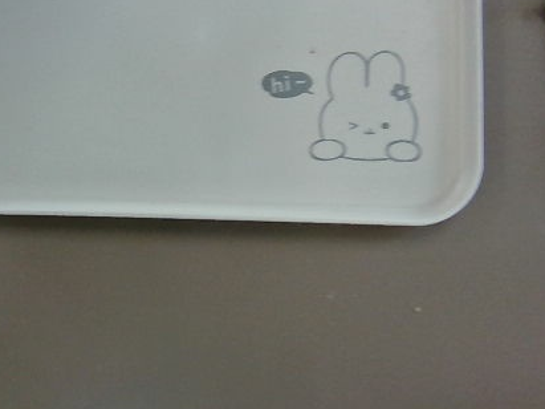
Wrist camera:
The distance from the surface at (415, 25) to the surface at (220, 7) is 11 centimeters.
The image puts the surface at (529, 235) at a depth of 34 centimeters.
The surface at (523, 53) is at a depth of 35 centimeters.
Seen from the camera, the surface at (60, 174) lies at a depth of 34 centimeters.
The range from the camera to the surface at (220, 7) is 35 centimeters.
